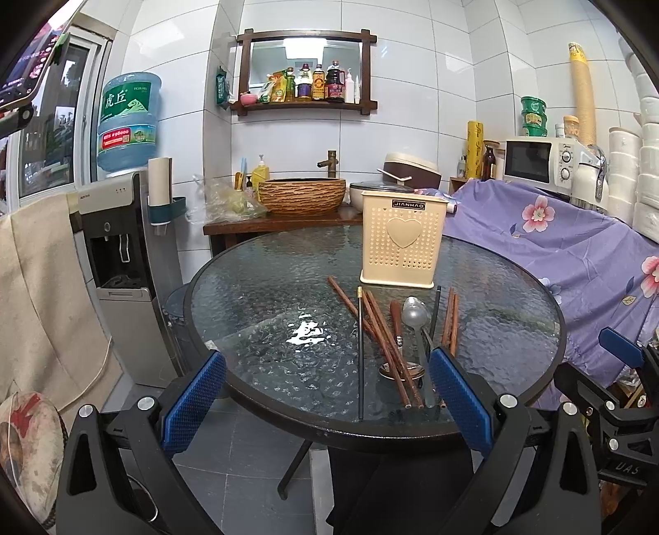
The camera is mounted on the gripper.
Query: Is pixel (285, 191) nearer the camera than pixel (239, 388), or is it the reverse? Tell me briefly.
Result: The nearer one is pixel (239, 388).
Query: Could you estimate how far pixel (337, 472) is from the camera? Tell me briefly.
Result: Somewhere near 31.0 centimeters.
Query: How much distance separates the camera from pixel (240, 304)? Tell me briefly.
Result: 37.4 centimeters.
Query: Report the depth value at pixel (307, 343). Tell me briefly.
Result: The depth is 29.5 centimeters.
Query: Tell me how far into the scene pixel (241, 240) sits, measured from the camera. Tell me briefly.
Result: Approximately 97.2 centimeters.
